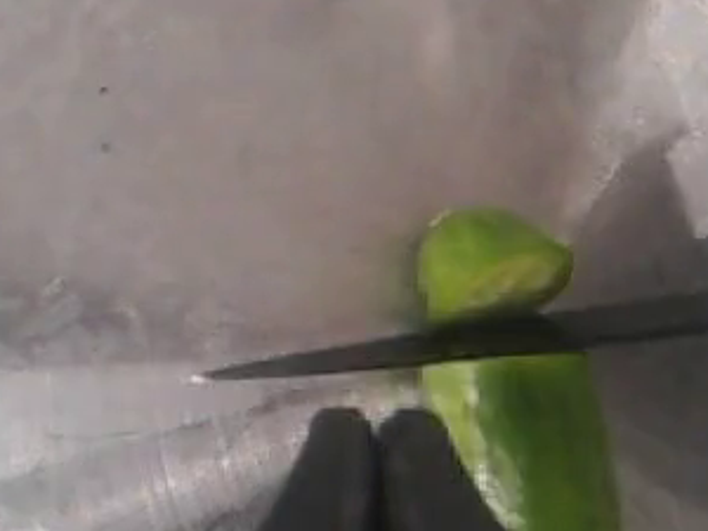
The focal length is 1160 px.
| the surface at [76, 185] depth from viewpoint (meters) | 0.160 |
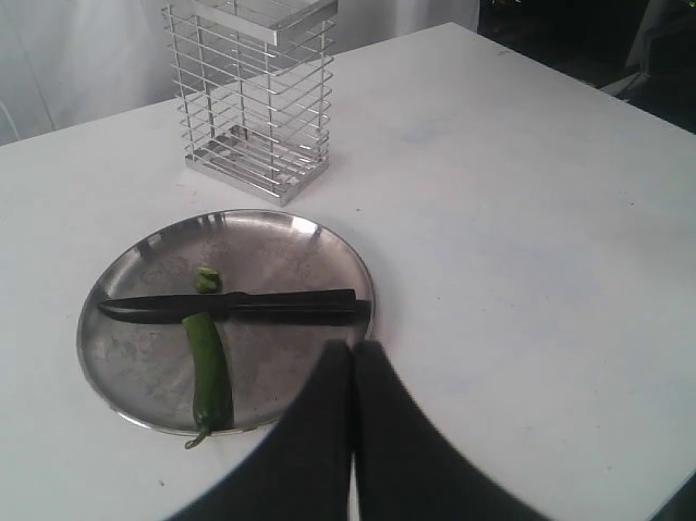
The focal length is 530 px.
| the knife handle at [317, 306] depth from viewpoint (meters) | 0.490 |
